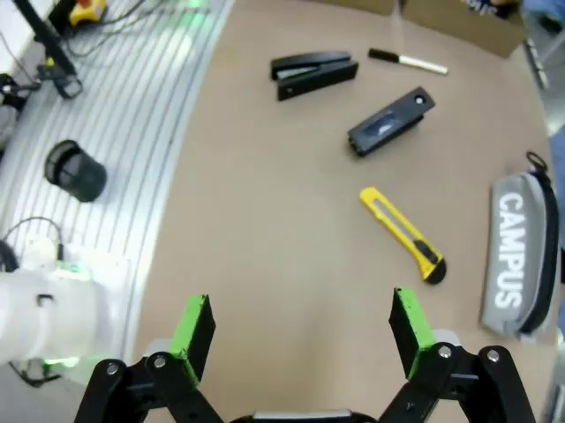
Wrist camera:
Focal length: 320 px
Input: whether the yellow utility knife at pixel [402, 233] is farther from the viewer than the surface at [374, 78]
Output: no
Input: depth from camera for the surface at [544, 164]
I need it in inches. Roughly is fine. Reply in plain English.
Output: The camera sees the surface at [544, 164] at a depth of 14 in.
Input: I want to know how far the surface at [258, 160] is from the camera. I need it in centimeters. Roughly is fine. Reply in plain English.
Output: The surface at [258, 160] is at a depth of 39 cm.
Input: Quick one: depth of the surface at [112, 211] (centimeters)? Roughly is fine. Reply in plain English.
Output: The depth of the surface at [112, 211] is 51 cm.
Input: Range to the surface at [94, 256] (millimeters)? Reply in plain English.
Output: In this image, the depth of the surface at [94, 256] is roughly 483 mm.
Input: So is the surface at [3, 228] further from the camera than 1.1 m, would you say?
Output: no
